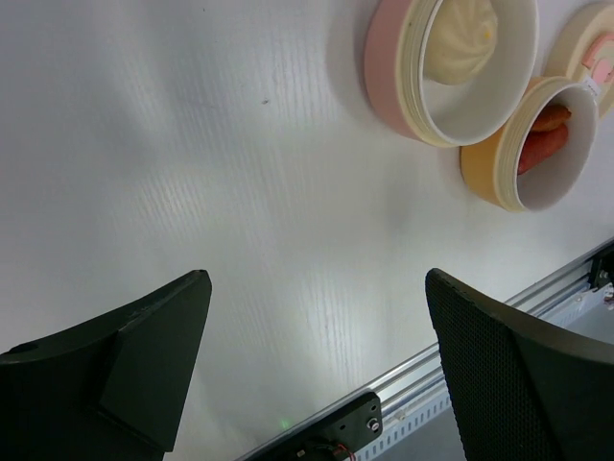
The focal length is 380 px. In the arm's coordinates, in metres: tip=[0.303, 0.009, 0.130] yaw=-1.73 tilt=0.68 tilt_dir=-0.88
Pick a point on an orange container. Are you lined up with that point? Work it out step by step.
Orange container: at (484, 167)
Where the gripper would land if it went straight down: (231, 202)
Offset right in the image ≈ 0.210 m
Offset up in the image ≈ 0.006 m
Image right, in the arm's axes = (cos(yaw), sin(yaw)) = (cos(-1.73), sin(-1.73)) = (-0.159, -0.987)
Image up, in the arm's axes = (-sin(yaw), cos(yaw)) = (0.987, -0.159)
Move = offset right · image right + offset up · image up = 0.210 · (-0.159, -0.987) + 0.006 · (0.987, -0.159) = (-0.027, -0.208) m
New position = tip + move = (0.303, 0.009) + (-0.027, -0.208) = (0.276, -0.199) m
Distance to move = √((-0.027)² + (-0.208)²) = 0.210 m
Lined up (within 0.02 m)? 0.210 ≥ 0.02, so no
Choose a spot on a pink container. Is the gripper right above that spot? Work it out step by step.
Pink container: at (383, 77)
Where the gripper would land if it went straight down: (231, 202)
Offset right in the image ≈ 0.097 m
Offset up in the image ≈ 0.076 m
Image right, in the arm's axes = (cos(yaw), sin(yaw)) = (cos(-1.73), sin(-1.73)) = (-0.159, -0.987)
Image up, in the arm's axes = (-sin(yaw), cos(yaw)) = (0.987, -0.159)
Move = offset right · image right + offset up · image up = 0.097 · (-0.159, -0.987) + 0.076 · (0.987, -0.159) = (0.060, -0.108) m
New position = tip + move = (0.303, 0.009) + (0.060, -0.108) = (0.363, -0.099) m
Distance to move = √(0.060² + (-0.108)²) = 0.124 m
Lined up (within 0.02 m)? 0.124 ≥ 0.02, so no
